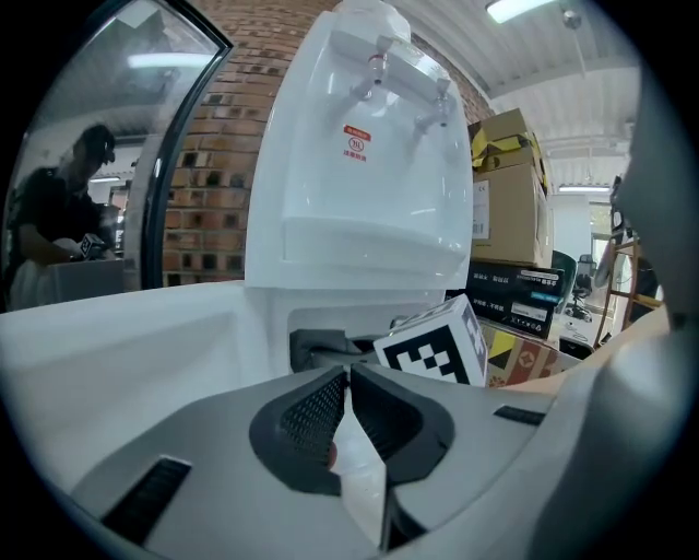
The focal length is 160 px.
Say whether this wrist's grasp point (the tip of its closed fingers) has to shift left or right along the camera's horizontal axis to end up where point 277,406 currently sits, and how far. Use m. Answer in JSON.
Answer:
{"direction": "left", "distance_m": 0.037}

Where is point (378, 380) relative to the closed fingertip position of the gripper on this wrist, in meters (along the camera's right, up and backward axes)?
(0.007, -0.002, 0.031)

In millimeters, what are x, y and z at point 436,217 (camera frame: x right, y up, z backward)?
(126, 87, -216)

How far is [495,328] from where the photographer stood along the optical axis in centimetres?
31.4

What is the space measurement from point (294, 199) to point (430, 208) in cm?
18.2

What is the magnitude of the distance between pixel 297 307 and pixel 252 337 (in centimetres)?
5.5

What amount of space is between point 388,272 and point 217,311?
0.158 m

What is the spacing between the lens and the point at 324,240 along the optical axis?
128 mm

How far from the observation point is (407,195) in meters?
0.195

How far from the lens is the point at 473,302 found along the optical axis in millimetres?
430

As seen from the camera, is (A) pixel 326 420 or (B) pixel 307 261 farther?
(B) pixel 307 261

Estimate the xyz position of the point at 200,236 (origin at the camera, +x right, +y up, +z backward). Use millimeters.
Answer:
(-437, 117, -379)

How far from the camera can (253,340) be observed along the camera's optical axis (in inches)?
5.42

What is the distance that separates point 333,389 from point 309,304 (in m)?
0.104

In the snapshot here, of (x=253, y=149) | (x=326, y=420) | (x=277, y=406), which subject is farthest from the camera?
(x=253, y=149)

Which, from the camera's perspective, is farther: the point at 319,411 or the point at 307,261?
the point at 307,261

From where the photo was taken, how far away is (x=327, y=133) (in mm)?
145

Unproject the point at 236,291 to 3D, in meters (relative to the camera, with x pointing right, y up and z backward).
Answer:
(-0.094, -0.012, -0.122)

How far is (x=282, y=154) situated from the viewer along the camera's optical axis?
4.45 inches

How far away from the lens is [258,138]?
39.0cm

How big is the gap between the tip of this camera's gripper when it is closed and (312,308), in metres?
0.094

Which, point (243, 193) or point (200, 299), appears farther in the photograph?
point (243, 193)

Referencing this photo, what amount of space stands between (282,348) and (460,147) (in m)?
0.391

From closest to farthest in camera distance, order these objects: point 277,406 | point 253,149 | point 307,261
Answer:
point 277,406 → point 307,261 → point 253,149

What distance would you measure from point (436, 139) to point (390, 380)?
32.9 centimetres

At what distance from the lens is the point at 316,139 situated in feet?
0.462

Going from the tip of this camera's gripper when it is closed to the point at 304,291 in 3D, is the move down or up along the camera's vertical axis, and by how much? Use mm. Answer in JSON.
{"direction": "up", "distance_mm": 38}
